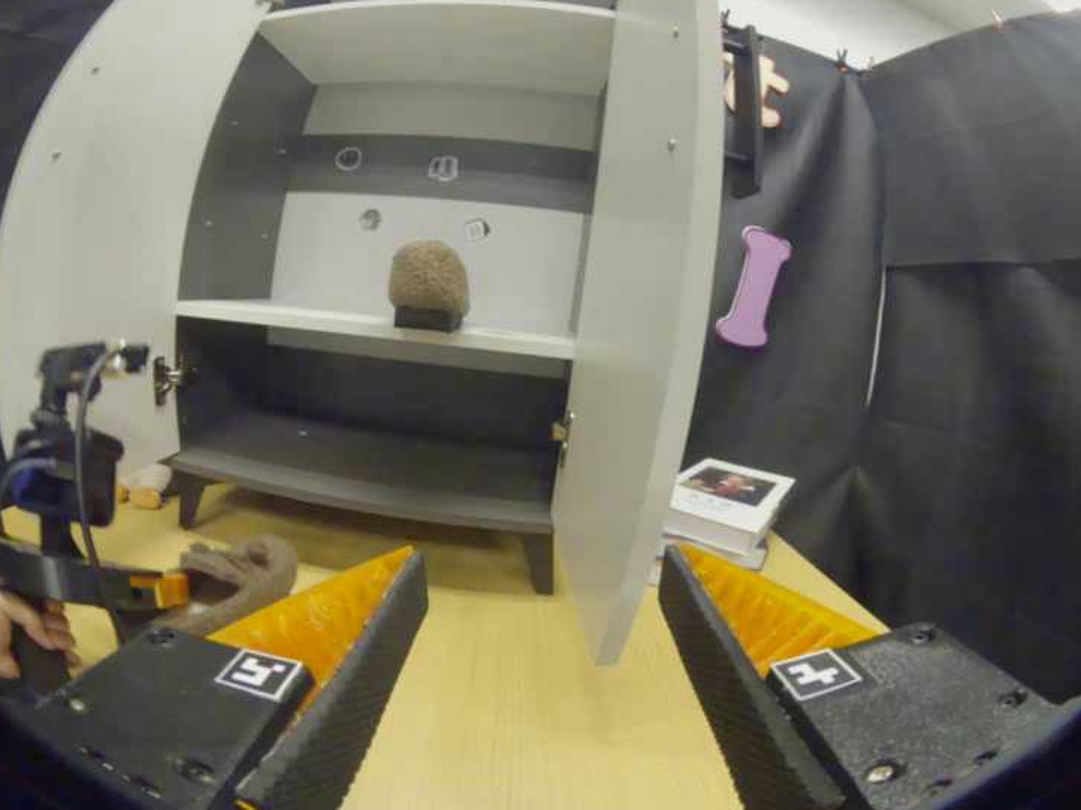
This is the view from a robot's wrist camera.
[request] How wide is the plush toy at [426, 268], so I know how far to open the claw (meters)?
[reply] 0.070
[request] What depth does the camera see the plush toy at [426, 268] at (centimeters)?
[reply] 40.3
